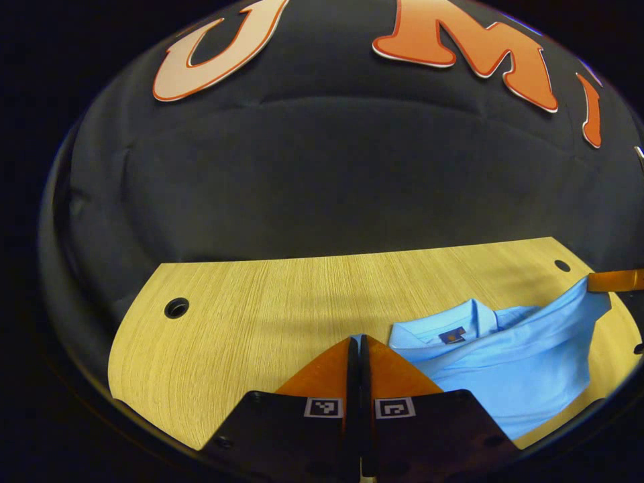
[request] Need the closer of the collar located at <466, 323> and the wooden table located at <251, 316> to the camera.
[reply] The collar, by the look of it.
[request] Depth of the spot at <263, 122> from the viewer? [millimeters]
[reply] The camera is 248 millimeters from the spot at <263, 122>.
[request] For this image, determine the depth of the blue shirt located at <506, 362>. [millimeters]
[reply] The depth is 148 millimeters.
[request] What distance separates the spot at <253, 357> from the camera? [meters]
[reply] It's about 0.229 meters away.
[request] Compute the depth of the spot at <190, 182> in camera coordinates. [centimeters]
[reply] Roughly 30.5 centimeters.
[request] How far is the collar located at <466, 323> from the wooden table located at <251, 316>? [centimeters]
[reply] I'd say 31.5 centimeters.
